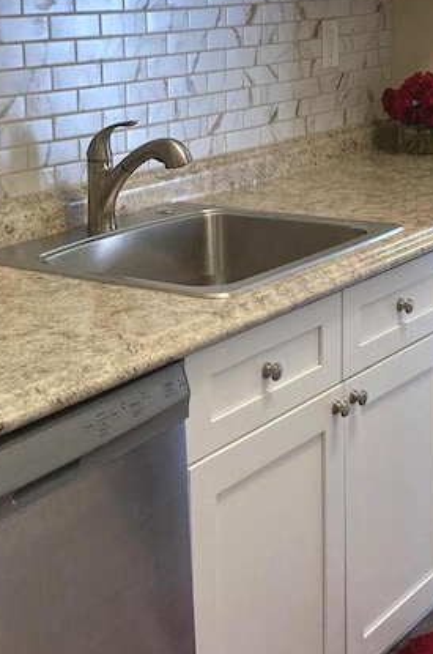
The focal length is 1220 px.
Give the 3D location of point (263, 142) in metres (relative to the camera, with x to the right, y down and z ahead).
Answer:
(0.12, -0.46, 3.01)

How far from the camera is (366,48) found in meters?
3.39

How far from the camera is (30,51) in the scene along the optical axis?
2307 mm

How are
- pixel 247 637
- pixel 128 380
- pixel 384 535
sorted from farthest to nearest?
pixel 384 535, pixel 247 637, pixel 128 380

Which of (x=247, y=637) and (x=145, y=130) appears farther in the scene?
(x=145, y=130)

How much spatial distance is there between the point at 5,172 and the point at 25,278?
304 mm

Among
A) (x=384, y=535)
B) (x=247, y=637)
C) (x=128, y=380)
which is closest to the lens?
(x=128, y=380)

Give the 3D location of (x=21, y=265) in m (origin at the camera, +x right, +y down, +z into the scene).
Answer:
(-0.34, -0.11, 2.17)

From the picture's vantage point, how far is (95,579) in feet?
5.53

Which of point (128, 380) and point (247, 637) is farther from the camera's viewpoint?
point (247, 637)

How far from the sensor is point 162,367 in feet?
5.78

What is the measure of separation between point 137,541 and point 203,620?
0.26 m

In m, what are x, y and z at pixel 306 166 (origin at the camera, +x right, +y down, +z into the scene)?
(0.23, -0.42, 3.12)

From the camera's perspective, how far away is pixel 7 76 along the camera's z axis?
89.6 inches

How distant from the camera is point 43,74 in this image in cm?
235

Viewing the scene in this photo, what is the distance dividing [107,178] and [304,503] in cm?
72

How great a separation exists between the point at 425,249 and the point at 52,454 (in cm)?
103

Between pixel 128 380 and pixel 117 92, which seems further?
pixel 117 92

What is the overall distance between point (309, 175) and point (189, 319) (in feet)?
4.21

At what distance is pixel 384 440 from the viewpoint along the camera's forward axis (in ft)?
7.83

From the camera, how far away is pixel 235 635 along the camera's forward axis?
6.67 feet

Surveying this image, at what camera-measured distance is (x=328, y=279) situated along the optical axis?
2079 millimetres

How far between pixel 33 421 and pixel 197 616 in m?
0.53
